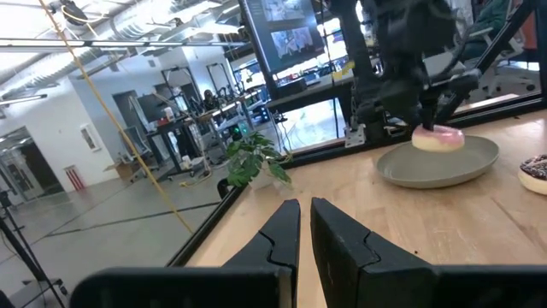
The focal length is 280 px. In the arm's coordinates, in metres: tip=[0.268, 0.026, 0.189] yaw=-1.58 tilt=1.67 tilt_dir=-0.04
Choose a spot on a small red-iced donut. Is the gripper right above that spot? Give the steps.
Small red-iced donut: at (443, 140)
Going straight down, the gripper lands: below the picture
Offset right in the picture ≈ 0.224 m
Offset up in the picture ≈ 0.317 m
Picture right, in the arm's axes = (cos(yaw), sin(yaw)) = (cos(-1.58), sin(-1.58)) = (-0.009, -1.000)
Picture up, in the arm's axes = (-sin(yaw), cos(yaw)) = (1.000, -0.009)
Move = offset right × picture right + offset up × picture up = 0.224 × (-0.009, -1.000) + 0.317 × (1.000, -0.009) = (0.315, -0.227) m
Target = tip + move = (0.268, 0.026) + (0.315, -0.227) = (0.583, -0.201) m
Length of the move = √(0.315² + (-0.227)²) = 0.388 m
Lined up (within 0.02 m)? 0.388 ≥ 0.02, so no
